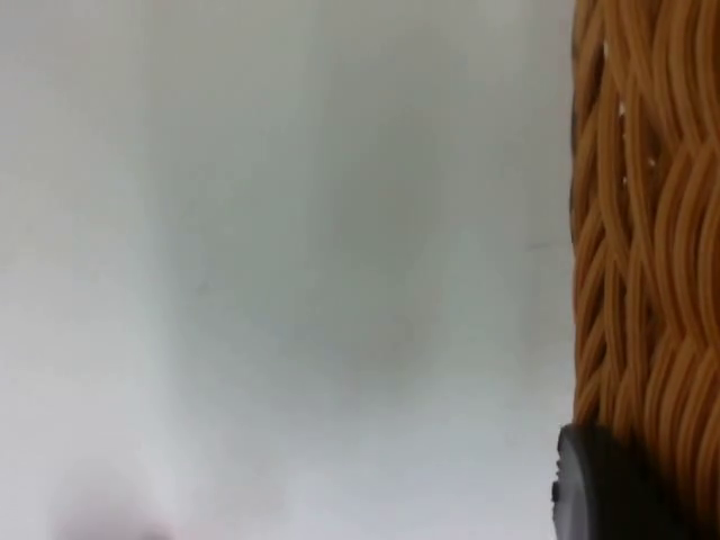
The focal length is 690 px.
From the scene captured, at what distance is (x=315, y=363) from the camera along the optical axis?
0.231 m

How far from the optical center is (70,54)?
18.8cm

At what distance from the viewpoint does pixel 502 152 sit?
0.244 meters

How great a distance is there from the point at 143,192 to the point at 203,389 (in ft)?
0.209

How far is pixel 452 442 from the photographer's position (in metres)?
0.257

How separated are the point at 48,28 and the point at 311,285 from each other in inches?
4.08

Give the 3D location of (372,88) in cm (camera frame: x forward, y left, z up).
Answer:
(22.2, -0.3, 6.2)

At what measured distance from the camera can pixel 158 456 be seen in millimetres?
216

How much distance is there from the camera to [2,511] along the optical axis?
202 mm

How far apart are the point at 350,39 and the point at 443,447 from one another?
14.6 cm

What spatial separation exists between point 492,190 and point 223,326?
0.105m

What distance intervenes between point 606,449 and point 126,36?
0.530 ft

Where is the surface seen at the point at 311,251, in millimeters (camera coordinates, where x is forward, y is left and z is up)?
(224, 17, 10)

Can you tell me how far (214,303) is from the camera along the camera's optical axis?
0.215m

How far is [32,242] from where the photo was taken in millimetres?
193

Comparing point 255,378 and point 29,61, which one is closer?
point 29,61

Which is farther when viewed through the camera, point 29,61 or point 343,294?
point 343,294

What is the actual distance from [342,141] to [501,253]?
0.073 metres

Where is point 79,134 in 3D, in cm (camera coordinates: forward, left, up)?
(19.3, 7.9, 4.1)

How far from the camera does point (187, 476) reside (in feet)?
0.724
